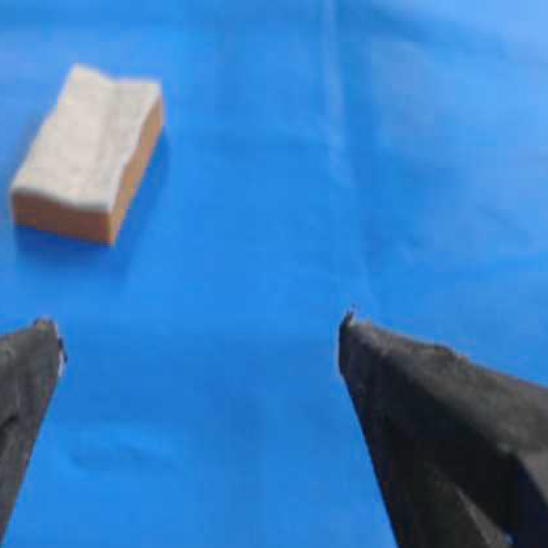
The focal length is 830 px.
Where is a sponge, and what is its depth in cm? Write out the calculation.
Pixel: (75, 186)
Edges: (38, 132), (141, 177)
Span in pixels = sqrt((141 - 38)^2 + (177 - 132)^2) = 112 px
Real span ≈ 6.0 cm
Depth = focal length * real span / span in pixels = 830 * 6.0 / 112 = 44.5 cm
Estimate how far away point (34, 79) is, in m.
0.525
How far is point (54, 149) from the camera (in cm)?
44.0
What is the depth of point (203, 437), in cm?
36.6
